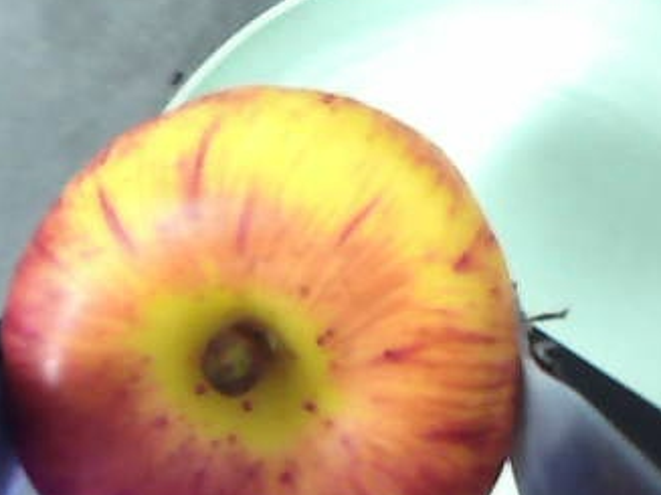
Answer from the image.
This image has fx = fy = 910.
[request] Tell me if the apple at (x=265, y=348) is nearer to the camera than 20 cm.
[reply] Yes
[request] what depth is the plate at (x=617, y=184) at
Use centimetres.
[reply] Roughly 25.2 cm
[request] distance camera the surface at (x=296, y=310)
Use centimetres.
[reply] Roughly 11.8 cm
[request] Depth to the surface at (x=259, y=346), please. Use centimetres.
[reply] Roughly 12.1 cm
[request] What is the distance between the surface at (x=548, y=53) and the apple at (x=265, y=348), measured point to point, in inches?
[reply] Roughly 6.4 in
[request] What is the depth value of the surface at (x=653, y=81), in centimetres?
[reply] Roughly 24.3 cm
